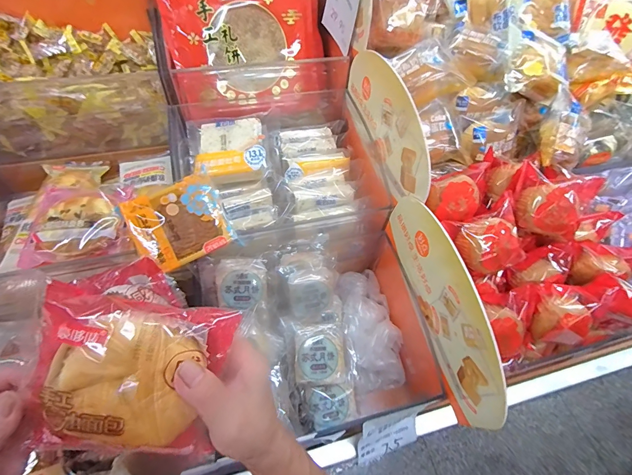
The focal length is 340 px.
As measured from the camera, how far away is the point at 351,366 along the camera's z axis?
464 mm

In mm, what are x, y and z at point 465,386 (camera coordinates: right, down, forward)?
(182, 181, 410)

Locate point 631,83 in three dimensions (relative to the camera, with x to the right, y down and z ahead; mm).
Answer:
(574, -279, 612)

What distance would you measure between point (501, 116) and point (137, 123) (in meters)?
0.589

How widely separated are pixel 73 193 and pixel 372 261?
481 mm

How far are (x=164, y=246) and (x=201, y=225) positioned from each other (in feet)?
0.162

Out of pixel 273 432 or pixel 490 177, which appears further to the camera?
pixel 490 177

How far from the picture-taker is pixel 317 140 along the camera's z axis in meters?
0.607

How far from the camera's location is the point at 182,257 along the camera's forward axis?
41.3cm

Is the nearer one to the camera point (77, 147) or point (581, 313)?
point (581, 313)

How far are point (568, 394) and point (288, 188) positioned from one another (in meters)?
1.434

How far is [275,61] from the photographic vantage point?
1.968 feet

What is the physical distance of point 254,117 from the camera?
1.796 ft

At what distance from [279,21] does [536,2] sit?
45.1 centimetres

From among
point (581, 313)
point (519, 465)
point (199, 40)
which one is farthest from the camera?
point (519, 465)

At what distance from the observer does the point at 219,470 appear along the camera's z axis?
38.9cm

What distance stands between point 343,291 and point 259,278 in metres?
0.163

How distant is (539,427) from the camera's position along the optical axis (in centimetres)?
122.6

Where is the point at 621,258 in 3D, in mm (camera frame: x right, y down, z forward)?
(423, 29, 466)

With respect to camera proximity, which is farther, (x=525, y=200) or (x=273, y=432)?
(x=525, y=200)

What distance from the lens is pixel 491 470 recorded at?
1.166 meters

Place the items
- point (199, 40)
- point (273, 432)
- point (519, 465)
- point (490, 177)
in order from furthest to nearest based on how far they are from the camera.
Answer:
point (519, 465), point (199, 40), point (490, 177), point (273, 432)

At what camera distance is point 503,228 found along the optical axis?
0.421 m
